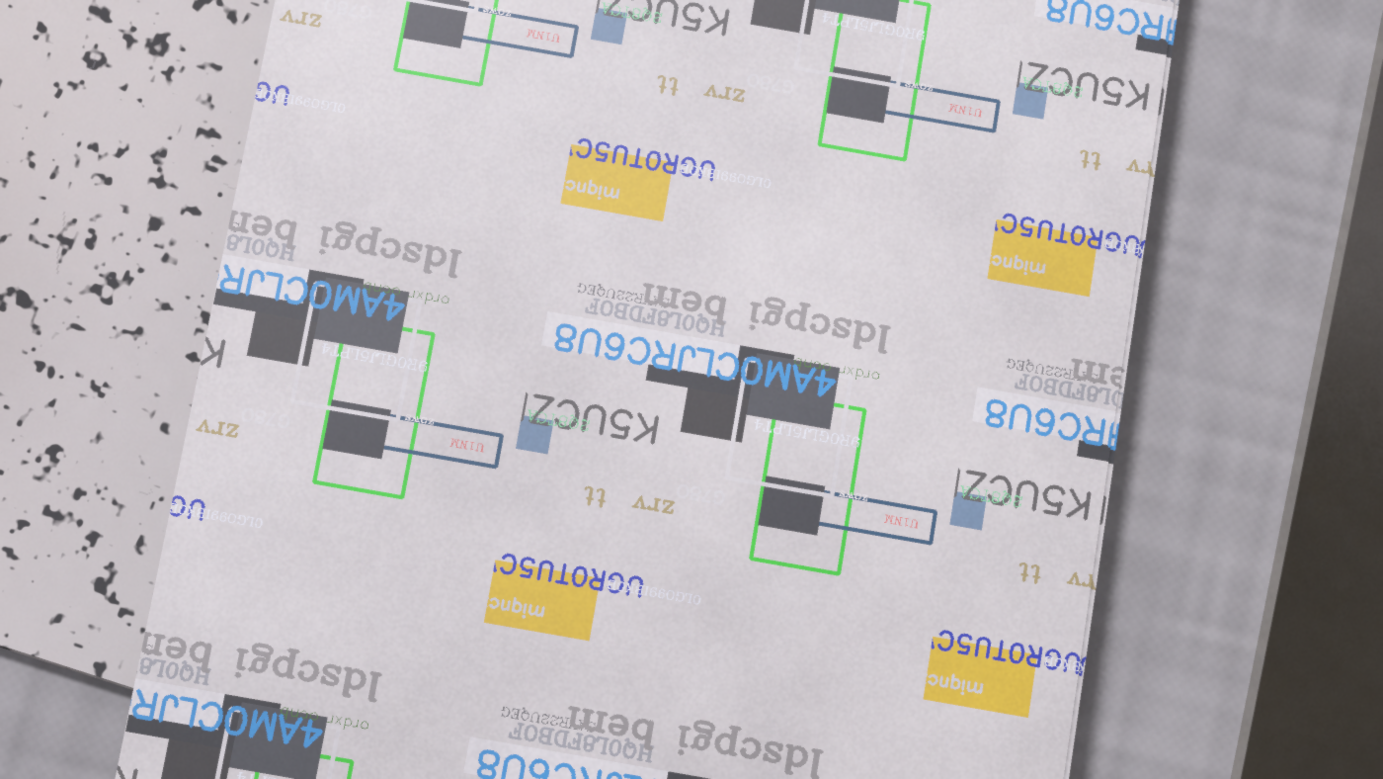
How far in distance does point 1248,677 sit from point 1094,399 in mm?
55

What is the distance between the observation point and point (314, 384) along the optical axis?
676 millimetres

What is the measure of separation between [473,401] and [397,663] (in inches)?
1.81

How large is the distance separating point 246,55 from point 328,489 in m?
0.09

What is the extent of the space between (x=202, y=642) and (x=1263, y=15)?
219mm

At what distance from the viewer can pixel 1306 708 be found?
1.51m

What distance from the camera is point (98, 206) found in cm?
70.0

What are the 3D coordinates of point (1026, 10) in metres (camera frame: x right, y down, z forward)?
(0.058, -0.065, 0.701)

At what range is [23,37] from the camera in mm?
707

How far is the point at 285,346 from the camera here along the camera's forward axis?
67.7cm

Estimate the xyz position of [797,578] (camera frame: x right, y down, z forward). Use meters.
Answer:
(0.018, 0.031, 0.672)

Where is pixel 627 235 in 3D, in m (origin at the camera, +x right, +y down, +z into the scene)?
(-0.011, -0.026, 0.686)

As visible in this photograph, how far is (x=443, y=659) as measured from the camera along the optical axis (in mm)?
665

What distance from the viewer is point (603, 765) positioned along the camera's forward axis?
26.07 inches

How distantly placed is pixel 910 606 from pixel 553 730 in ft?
0.20

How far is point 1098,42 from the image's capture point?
2.296ft

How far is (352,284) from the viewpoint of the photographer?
2.233ft
